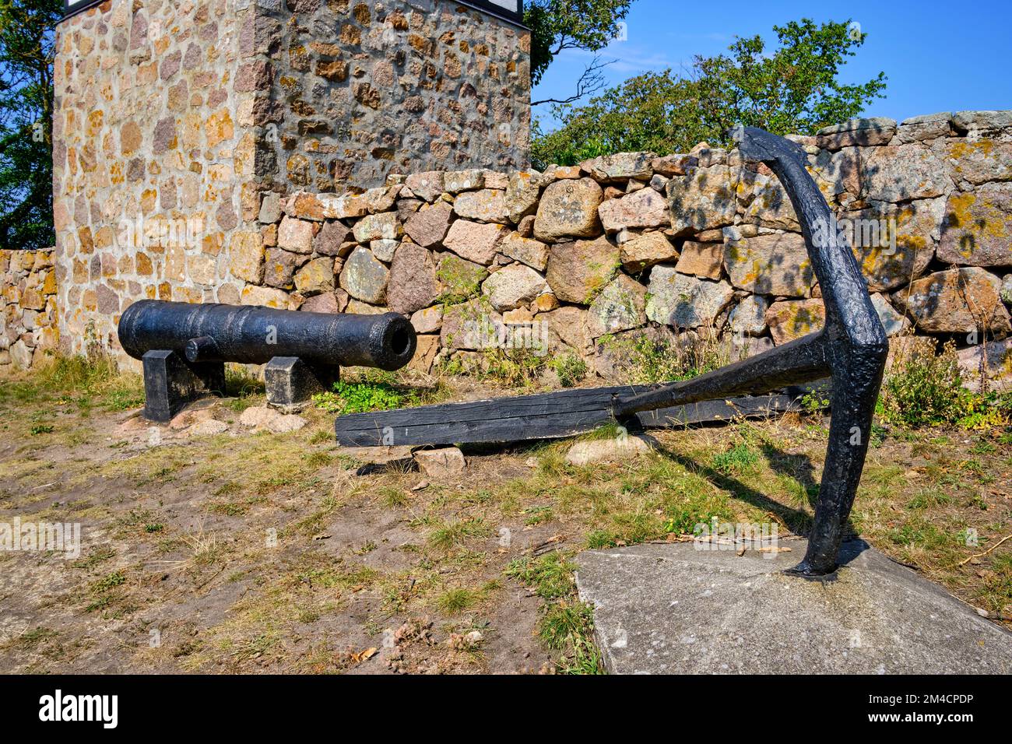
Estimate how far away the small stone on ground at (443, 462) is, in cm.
434.0
